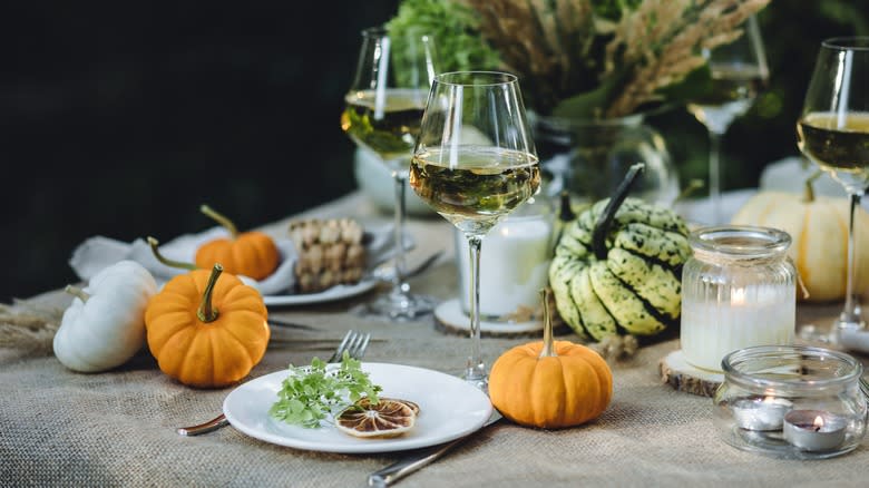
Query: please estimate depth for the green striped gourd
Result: 1.30 meters
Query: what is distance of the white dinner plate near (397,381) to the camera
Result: 1.20 meters
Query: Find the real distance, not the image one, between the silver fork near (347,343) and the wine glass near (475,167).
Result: 0.23 meters
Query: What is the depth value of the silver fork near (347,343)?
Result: 1.31 meters
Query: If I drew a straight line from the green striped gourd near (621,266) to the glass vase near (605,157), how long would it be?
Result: 0.28 meters
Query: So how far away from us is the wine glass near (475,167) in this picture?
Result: 1.15 meters
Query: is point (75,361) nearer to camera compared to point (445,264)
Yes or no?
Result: Yes
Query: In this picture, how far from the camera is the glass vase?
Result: 1.57 meters
